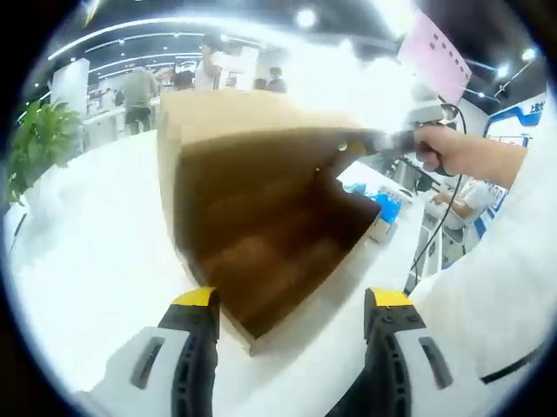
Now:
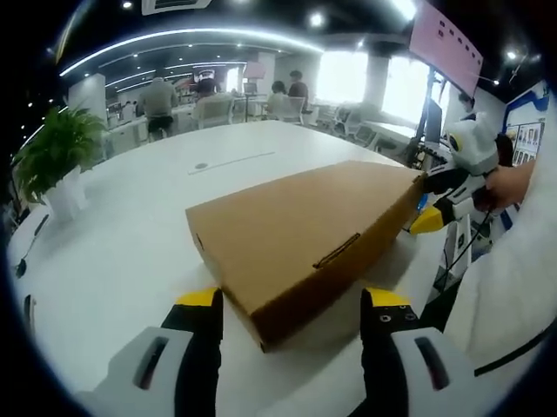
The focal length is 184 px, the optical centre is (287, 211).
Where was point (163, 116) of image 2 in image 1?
[141, 107]
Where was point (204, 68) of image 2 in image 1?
[187, 59]
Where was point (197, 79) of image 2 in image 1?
[178, 70]
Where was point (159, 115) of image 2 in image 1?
[138, 104]
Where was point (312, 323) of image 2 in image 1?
[292, 328]
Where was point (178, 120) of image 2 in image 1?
[156, 112]
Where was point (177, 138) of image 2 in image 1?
[153, 133]
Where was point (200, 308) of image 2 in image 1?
on the gripper
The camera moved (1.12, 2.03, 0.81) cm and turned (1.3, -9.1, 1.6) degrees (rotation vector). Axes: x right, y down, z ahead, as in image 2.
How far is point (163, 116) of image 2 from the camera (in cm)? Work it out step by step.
In image 1: (141, 107)
Lens distortion: too large to triangulate
Depth by eye ≈ 178.6 cm
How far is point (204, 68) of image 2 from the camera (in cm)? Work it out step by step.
In image 1: (187, 59)
Lens distortion: too large to triangulate
Depth by eye ≈ 218.6 cm
